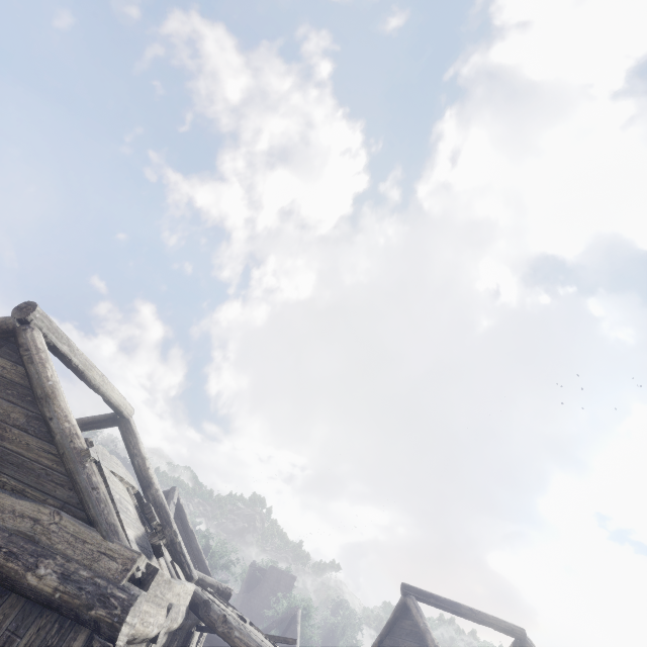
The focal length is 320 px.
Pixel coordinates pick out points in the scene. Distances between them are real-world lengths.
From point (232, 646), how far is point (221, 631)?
1.35 ft

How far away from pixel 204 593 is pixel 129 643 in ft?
13.9

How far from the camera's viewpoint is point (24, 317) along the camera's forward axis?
20.7 feet

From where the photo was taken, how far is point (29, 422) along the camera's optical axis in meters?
5.50

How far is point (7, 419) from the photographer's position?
548cm

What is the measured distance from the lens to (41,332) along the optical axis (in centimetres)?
672

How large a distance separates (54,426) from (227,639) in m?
6.68

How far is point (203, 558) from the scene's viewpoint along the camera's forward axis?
51.0ft

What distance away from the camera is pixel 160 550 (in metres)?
5.48

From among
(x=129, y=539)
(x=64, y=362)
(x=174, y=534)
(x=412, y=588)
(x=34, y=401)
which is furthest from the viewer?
(x=412, y=588)

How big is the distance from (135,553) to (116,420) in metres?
6.62

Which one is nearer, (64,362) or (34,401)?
(34,401)

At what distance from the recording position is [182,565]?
8.12 metres

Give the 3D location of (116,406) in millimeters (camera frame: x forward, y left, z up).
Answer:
(9555, 6106, -2463)

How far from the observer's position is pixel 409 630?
12.3 meters

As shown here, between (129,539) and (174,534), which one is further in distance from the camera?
(174,534)

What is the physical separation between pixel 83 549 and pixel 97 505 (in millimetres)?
548

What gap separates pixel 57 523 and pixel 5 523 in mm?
627

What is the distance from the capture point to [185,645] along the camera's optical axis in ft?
29.8

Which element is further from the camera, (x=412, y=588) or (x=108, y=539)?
(x=412, y=588)

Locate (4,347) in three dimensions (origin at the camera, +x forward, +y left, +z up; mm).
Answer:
(6207, 6120, -456)

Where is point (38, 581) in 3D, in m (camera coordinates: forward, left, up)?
(4.13, 3.64, -3.30)

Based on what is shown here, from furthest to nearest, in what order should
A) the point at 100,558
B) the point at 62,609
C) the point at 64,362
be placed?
the point at 64,362, the point at 100,558, the point at 62,609
